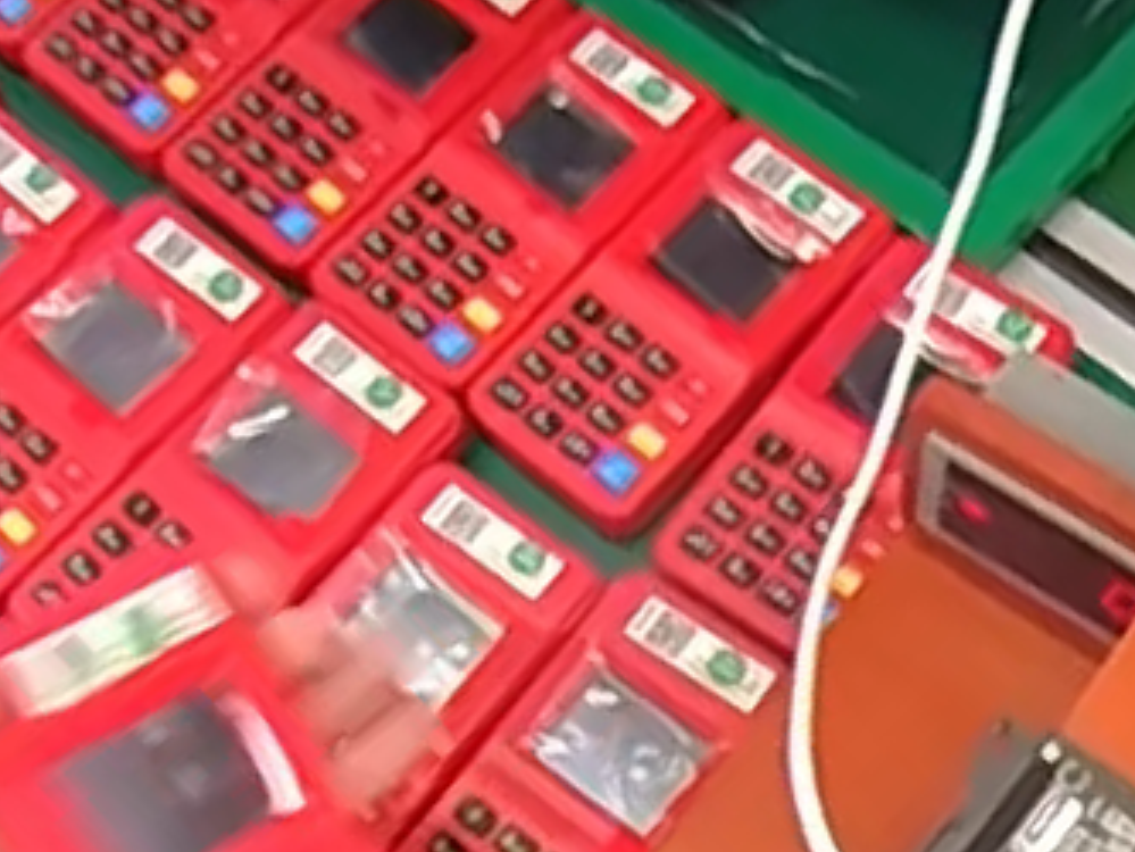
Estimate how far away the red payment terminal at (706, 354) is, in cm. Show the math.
Endpoints: (814, 161), (540, 486)
True span ≈ 11.9 cm
Apparent span = √((814 - 540)² + (486 - 161)²) = 425 px
Focal length ≈ 2000 px
Distance from the camera = focal length · true span / apparent span = 2000 · 11.9 / 425 = 56.0 cm
